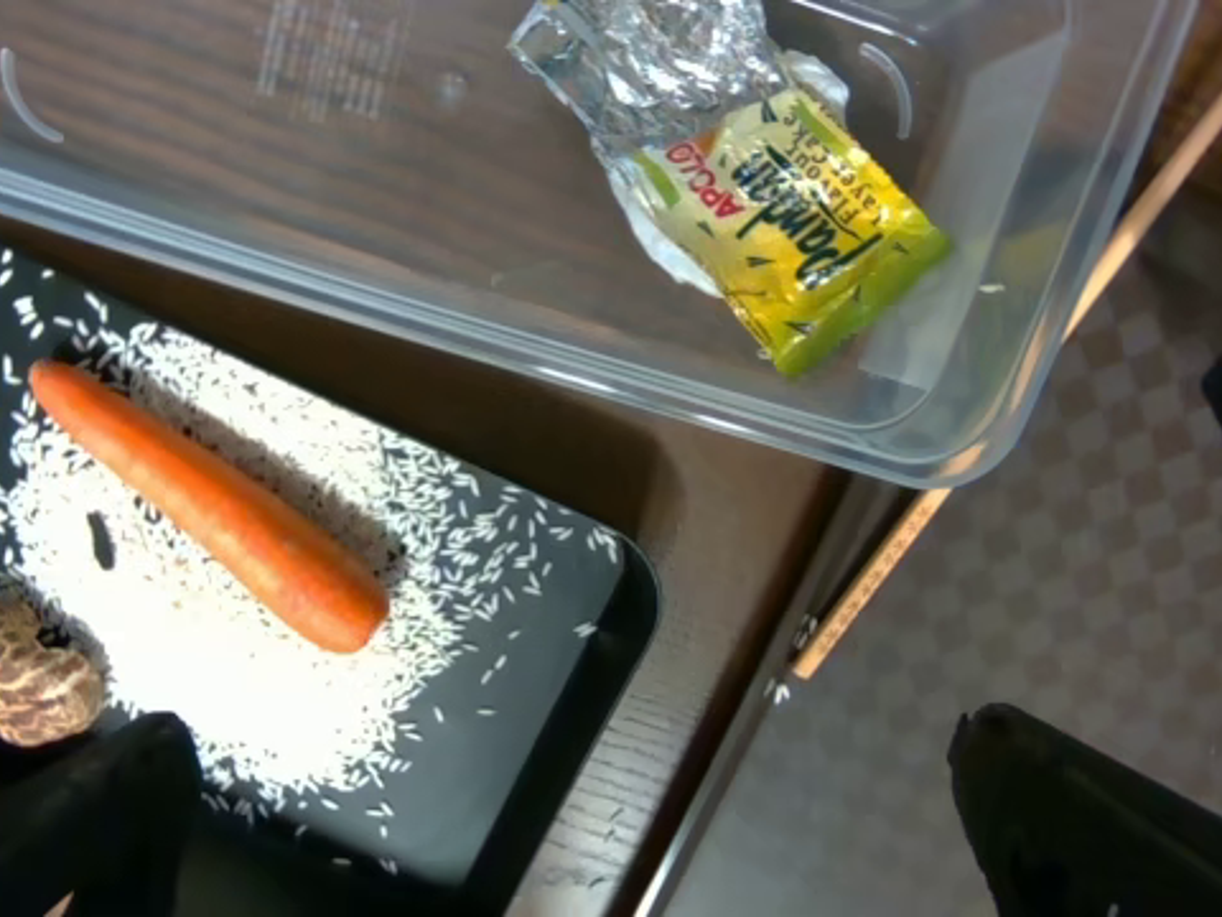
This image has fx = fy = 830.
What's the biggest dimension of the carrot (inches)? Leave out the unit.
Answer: 5.4
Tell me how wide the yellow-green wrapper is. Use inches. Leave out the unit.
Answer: 2.7
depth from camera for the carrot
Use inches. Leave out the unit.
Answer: 10.3
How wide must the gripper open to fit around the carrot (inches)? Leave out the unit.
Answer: 0.9
